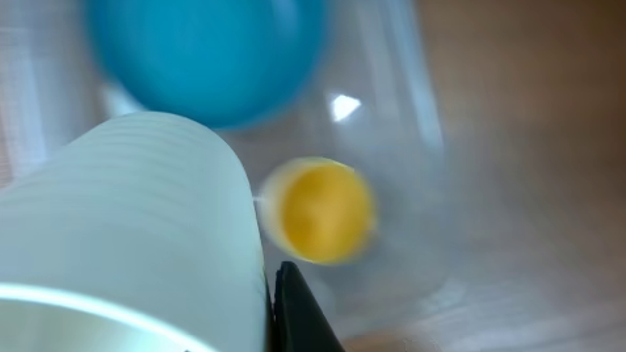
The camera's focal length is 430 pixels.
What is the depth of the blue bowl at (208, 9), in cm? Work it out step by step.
Physical size ≈ 20.1 cm
Opposite edges: (85, 11), (326, 11)
Size in the image = 326 - 85 = 241 px
Depth = focal length * physical size / size in the image = 430 * 20.1 / 241 = 35.9 cm
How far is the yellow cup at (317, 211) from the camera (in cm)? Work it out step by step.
Physical size ≈ 7.3 cm
Opposite edges: (317, 158), (317, 263)
Size in the image = 263 - 158 = 105 px
Depth = focal length * physical size / size in the image = 430 * 7.3 / 105 = 29.9 cm
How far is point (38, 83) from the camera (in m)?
0.376
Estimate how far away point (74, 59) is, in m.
0.385
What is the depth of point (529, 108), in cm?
48.5
